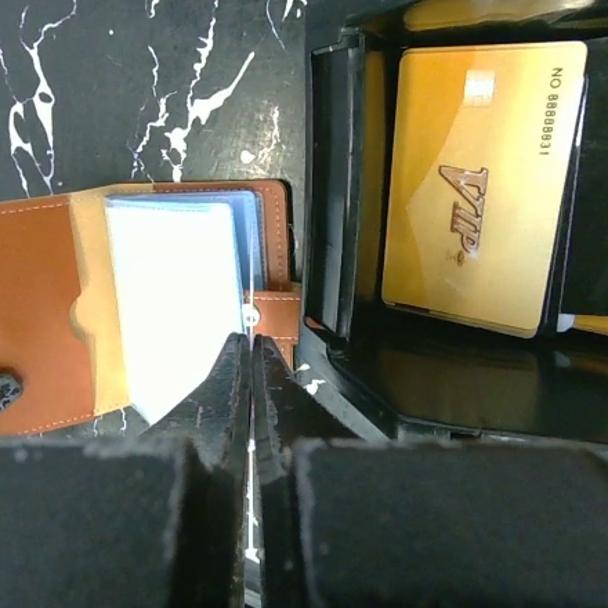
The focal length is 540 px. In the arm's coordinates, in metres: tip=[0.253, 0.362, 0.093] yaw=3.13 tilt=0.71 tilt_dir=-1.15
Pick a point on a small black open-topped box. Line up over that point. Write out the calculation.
Small black open-topped box: pixel (422, 373)
Spot straight below the gripper: (299, 307)
Offset right in the picture ≈ 0.043 m
Offset up in the picture ≈ -0.014 m
Picture right, in the arm's axes = (cos(yaw), sin(yaw)) = (cos(3.13), sin(3.13)) = (-1.000, 0.012)
Picture up, in the arm's axes = (-sin(yaw), cos(yaw)) = (-0.012, -1.000)
Move = offset right × picture right + offset up × picture up = 0.043 × (-1.000, 0.012) + (-0.014) × (-0.012, -1.000) = (-0.043, 0.015) m
Goal = tip + move = (0.253, 0.362) + (-0.043, 0.015) = (0.210, 0.377) m
Length of the move = √((-0.043)² + 0.015²) = 0.046 m
Lined up to begin with (within 0.02 m)? 0.046 ≥ 0.02, so no
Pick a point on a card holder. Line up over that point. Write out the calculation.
Card holder: pixel (13, 277)
Spot straight below the gripper: (299, 307)
Offset right in the picture ≈ -0.108 m
Offset up in the picture ≈ 0.008 m
Picture right, in the arm's axes = (cos(yaw), sin(yaw)) = (cos(3.13), sin(3.13)) = (-1.000, 0.012)
Picture up, in the arm's axes = (-sin(yaw), cos(yaw)) = (-0.012, -1.000)
Move = offset right × picture right + offset up × picture up = -0.108 × (-1.000, 0.012) + 0.008 × (-0.012, -1.000) = (0.108, -0.009) m
Goal = tip + move = (0.253, 0.362) + (0.108, -0.009) = (0.361, 0.353) m
Length of the move = √(0.108² + (-0.009)²) = 0.108 m
Lined up to begin with (within 0.02 m)? 0.108 ≥ 0.02, so no
